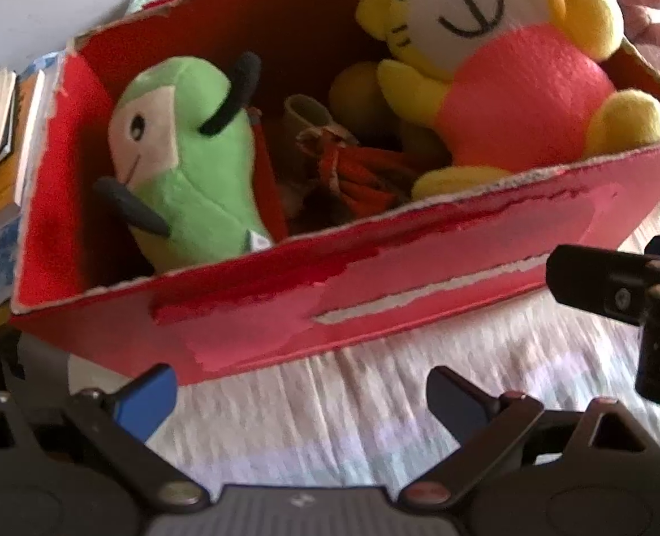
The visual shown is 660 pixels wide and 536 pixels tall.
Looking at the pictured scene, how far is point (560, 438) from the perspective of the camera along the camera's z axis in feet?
0.266

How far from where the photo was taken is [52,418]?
0.251ft

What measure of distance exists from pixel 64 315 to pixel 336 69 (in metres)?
0.230

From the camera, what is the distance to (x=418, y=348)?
22.7cm

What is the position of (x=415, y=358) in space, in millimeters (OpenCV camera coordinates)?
(47, 50, 225)

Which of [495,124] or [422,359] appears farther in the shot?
[422,359]

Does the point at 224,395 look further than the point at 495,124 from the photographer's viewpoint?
Yes

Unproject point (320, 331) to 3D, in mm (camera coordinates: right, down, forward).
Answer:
(-4, 29, 193)

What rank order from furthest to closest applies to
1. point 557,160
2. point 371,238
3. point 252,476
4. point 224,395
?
point 224,395
point 252,476
point 557,160
point 371,238

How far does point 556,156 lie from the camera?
0.516 feet

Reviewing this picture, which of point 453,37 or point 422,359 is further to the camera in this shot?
point 422,359

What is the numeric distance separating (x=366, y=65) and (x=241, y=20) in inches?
3.33

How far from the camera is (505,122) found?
0.167 m

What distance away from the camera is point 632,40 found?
0.838ft

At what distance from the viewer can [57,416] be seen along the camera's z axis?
3.08 inches

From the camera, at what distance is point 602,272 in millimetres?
86

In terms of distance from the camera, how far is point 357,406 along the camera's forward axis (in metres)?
0.219

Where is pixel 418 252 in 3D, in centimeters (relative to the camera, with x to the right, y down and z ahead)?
(2.9, -0.5, 13.8)

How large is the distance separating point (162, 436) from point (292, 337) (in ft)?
0.359

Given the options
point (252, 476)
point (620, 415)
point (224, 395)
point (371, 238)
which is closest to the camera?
point (620, 415)

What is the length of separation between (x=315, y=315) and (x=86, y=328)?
0.298 ft

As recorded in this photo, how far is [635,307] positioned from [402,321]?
0.144 metres

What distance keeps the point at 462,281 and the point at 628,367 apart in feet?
0.449
